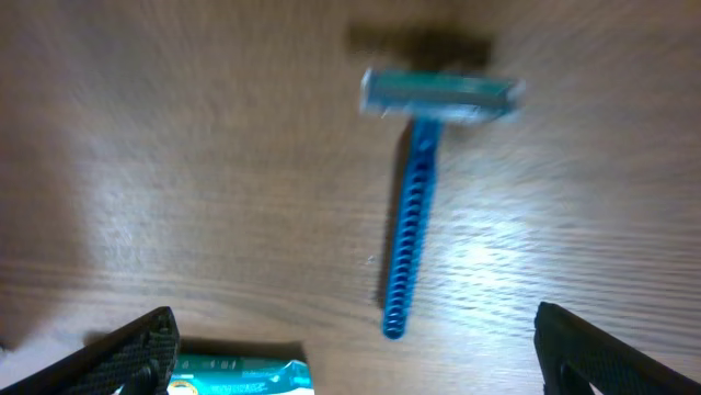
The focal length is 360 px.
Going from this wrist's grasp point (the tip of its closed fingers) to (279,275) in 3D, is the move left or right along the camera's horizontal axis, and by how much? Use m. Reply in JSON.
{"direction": "left", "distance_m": 0.031}

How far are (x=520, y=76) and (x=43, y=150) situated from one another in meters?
0.183

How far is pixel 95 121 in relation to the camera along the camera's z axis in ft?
0.444

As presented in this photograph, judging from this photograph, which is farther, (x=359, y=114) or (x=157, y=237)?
(x=157, y=237)

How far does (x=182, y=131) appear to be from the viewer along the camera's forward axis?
0.133m

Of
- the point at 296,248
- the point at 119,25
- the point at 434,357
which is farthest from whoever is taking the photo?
the point at 434,357

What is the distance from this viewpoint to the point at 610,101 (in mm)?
110

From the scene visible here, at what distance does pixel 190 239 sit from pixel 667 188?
0.187 metres

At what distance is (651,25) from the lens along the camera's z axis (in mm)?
100

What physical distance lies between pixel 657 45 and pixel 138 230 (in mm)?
202

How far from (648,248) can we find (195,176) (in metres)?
0.178

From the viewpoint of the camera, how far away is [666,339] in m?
0.155

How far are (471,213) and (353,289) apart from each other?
6.3 centimetres

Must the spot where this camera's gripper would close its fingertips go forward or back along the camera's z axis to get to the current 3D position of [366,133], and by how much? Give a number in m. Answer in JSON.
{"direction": "forward", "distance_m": 0.030}

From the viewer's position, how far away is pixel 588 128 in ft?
0.378

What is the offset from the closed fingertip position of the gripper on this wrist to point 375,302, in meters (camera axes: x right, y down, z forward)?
(0.013, 0.014, 0.070)

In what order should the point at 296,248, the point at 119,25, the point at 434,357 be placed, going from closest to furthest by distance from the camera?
the point at 119,25 < the point at 296,248 < the point at 434,357

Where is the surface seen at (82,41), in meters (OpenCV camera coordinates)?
(-0.091, -0.053, 0.121)

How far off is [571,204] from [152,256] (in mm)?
180

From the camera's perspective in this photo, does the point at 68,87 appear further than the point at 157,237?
No

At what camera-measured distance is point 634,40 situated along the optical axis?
0.333ft

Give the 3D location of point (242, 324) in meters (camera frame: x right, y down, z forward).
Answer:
(-0.054, 0.066, 0.183)

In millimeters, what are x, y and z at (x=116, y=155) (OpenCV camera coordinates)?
(-93, -17, 142)

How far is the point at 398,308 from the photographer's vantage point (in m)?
0.153

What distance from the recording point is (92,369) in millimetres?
66

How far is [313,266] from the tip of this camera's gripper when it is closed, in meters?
0.065

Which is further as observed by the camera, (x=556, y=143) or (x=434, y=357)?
(x=434, y=357)
